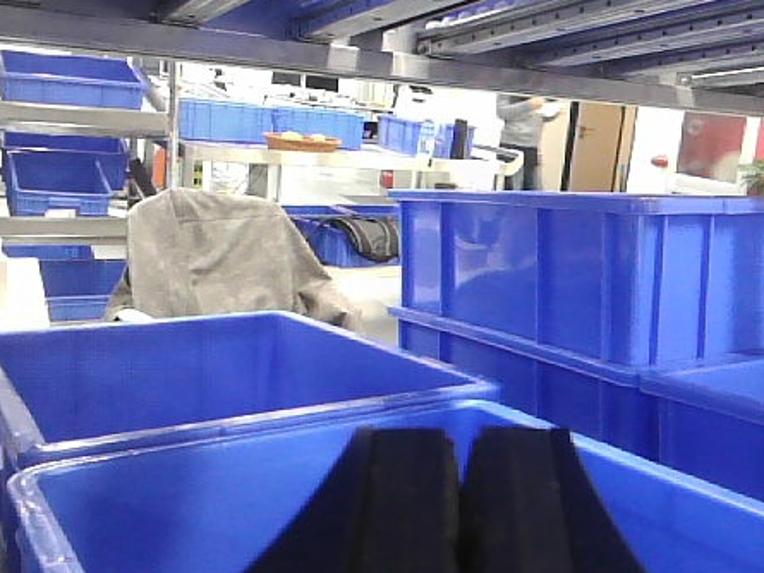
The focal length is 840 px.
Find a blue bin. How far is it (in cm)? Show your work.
Position in the image: (622, 278)
Endpoints: (620, 362), (624, 196)
Span in the image = sqrt((624 - 620)^2 + (362 - 196)^2) = 166 px
Real span ≈ 15.3 cm
Distance from the camera = focal length * real span / span in the image = 840 * 15.3 / 166 = 77.4 cm
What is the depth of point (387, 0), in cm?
78.3
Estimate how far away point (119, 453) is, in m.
0.49
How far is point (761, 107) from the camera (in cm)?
133.3
